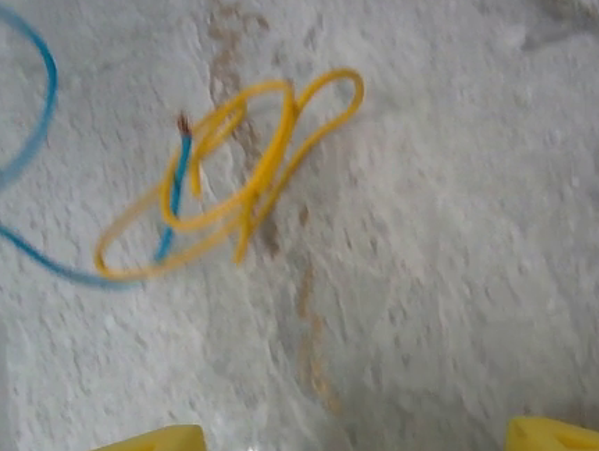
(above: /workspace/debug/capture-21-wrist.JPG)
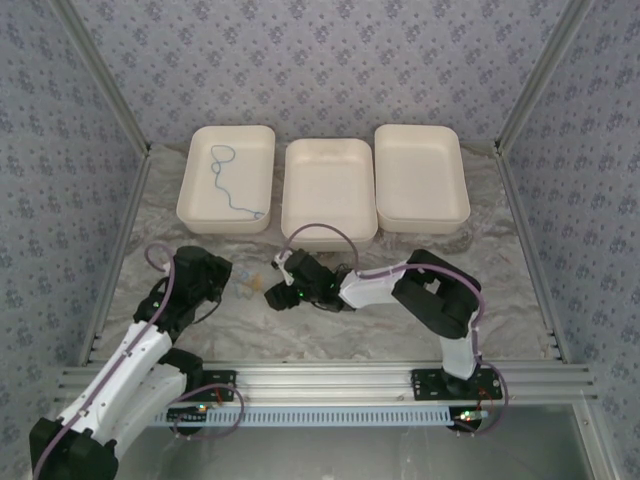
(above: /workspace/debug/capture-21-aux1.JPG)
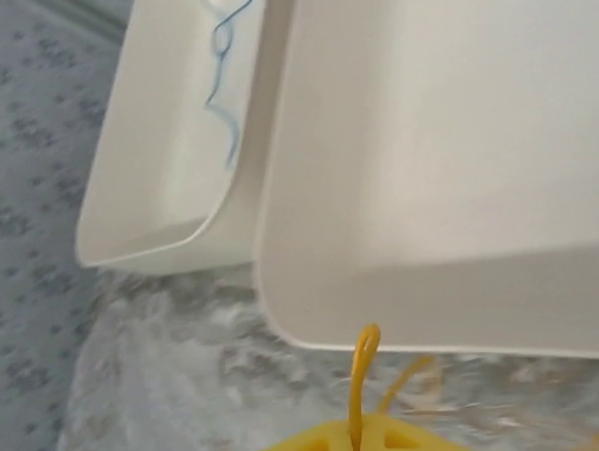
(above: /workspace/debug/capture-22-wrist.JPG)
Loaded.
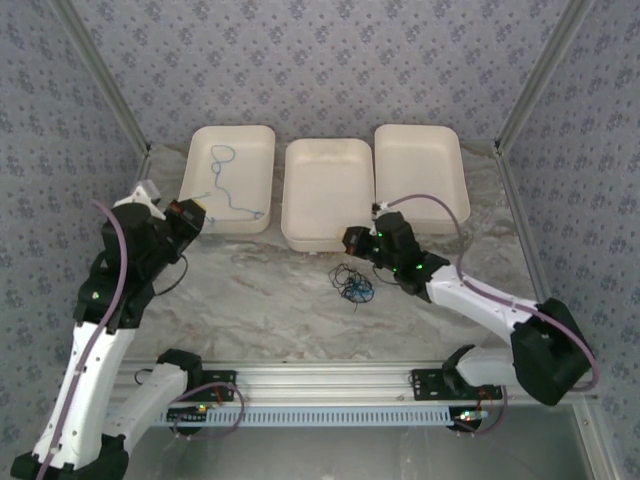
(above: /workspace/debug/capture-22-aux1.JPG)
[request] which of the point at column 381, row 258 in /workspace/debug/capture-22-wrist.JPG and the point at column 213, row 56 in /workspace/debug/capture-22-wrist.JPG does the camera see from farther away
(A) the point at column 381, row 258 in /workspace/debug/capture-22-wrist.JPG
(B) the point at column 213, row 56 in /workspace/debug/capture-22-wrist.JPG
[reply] (B)
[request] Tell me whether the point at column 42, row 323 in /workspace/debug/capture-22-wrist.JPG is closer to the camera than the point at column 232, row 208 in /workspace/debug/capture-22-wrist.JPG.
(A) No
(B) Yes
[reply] (A)
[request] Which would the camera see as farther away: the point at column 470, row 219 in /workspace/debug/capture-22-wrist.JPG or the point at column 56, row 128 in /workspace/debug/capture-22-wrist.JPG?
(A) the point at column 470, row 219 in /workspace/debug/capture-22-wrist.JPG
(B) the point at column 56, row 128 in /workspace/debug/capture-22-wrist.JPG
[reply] (B)
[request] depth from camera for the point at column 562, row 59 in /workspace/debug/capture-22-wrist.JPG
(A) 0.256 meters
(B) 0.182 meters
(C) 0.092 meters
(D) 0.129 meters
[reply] (A)
